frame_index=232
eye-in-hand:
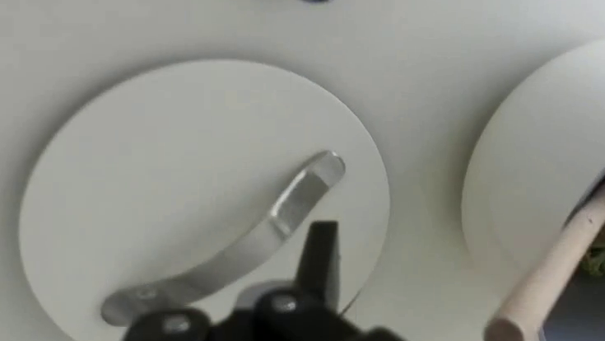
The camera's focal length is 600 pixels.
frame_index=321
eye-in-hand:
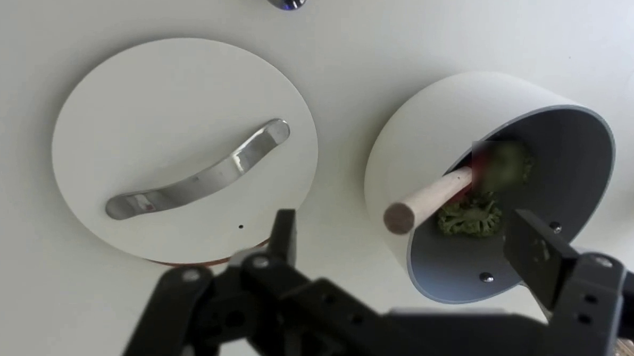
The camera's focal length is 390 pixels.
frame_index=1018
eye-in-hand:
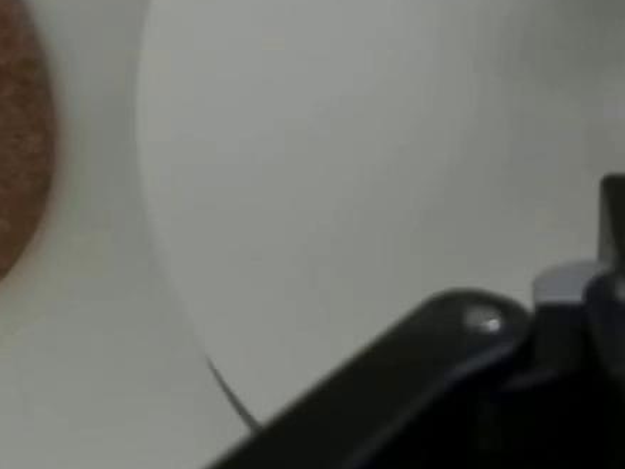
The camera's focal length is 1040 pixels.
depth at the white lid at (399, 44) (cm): 18.5
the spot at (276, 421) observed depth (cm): 10.8
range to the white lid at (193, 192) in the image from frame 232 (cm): 34.7
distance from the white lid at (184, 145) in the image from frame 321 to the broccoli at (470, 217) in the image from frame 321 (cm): 30.3
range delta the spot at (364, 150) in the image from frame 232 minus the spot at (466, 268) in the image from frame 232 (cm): -8.3
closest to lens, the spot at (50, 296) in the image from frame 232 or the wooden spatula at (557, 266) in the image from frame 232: wooden spatula at (557, 266) in the image from frame 232
